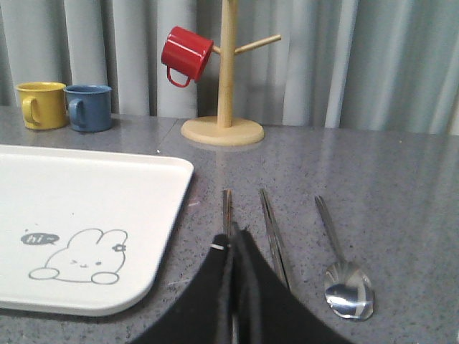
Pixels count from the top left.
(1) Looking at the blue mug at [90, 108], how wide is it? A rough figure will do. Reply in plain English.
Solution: Looks like 66 mm.
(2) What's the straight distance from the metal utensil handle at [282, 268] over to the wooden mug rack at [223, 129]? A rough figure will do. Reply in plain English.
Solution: roughly 364 mm
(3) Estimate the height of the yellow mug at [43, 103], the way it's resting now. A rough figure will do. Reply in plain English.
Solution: Its top is 67 mm up.
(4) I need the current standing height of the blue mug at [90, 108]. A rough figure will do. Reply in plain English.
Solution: I'd say 67 mm.
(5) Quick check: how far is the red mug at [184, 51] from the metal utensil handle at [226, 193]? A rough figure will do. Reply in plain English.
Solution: The distance is about 274 mm.
